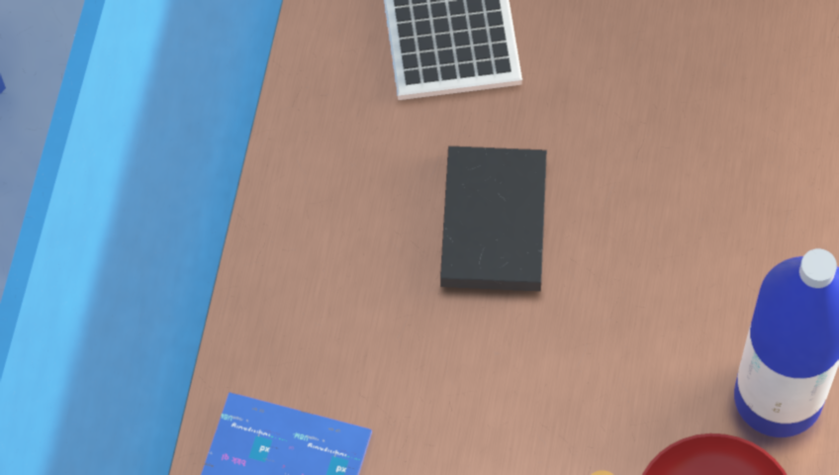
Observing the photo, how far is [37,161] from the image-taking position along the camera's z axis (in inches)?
129.45

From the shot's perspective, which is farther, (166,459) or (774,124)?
(166,459)

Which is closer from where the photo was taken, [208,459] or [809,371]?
[809,371]

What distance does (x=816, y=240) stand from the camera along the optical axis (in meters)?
2.437

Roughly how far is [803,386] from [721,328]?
0.613 ft

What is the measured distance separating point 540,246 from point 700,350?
19.0 cm

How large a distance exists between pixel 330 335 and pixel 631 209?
333 millimetres

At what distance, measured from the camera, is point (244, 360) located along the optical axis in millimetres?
2397

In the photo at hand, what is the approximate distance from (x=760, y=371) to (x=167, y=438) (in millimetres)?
1037

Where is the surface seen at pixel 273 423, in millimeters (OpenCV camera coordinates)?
(-142, 181, 2358)

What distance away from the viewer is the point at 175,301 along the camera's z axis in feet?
9.708

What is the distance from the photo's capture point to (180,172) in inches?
112.85

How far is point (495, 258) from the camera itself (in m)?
2.412

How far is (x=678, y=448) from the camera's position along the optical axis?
90.94 inches

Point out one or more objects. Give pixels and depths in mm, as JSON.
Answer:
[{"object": "bottle", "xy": [791, 346], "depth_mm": 2149}]

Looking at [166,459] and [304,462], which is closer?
[304,462]

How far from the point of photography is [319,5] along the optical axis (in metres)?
2.566

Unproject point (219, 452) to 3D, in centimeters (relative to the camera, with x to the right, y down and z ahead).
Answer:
(-19.4, 20.9, 234.7)
